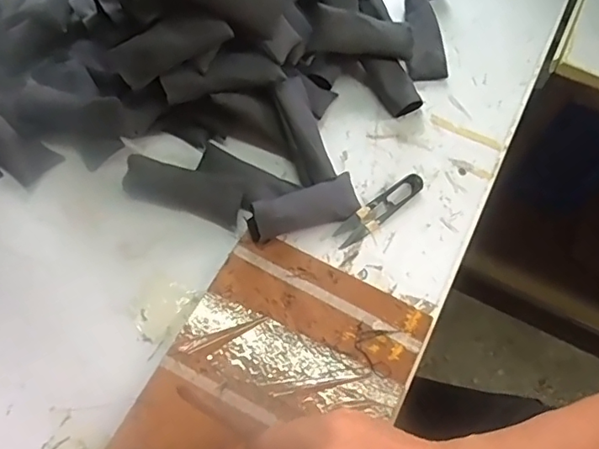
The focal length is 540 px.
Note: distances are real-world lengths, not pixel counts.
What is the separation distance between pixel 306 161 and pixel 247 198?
6.4 centimetres

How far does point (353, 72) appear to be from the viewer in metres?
0.559

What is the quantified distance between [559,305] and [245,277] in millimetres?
894

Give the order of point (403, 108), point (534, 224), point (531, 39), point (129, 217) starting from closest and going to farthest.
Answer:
point (129, 217)
point (403, 108)
point (531, 39)
point (534, 224)

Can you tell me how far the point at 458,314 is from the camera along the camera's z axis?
1227mm

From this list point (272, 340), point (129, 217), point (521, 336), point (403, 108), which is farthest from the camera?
point (521, 336)

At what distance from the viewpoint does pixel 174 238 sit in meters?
0.480

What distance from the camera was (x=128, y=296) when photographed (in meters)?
0.454

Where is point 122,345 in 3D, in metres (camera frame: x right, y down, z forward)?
(-0.143, 0.098, 0.436)

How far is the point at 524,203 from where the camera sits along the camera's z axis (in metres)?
1.081

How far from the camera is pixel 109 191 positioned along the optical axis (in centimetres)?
49.8

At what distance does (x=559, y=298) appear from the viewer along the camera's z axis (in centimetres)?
110.8

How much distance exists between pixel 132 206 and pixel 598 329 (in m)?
1.000

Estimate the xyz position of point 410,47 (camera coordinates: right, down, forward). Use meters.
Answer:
(0.110, -0.175, 0.535)

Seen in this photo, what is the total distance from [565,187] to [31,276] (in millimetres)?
930

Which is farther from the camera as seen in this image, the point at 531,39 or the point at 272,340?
the point at 531,39

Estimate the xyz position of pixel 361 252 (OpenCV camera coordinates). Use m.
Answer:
(0.056, 0.026, 0.476)

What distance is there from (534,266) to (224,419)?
0.914 m

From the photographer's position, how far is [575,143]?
923 millimetres

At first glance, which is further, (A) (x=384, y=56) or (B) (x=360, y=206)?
(A) (x=384, y=56)

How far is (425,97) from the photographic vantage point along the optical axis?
0.554 meters

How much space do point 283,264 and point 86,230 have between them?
0.584 feet

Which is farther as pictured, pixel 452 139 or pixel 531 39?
pixel 531 39
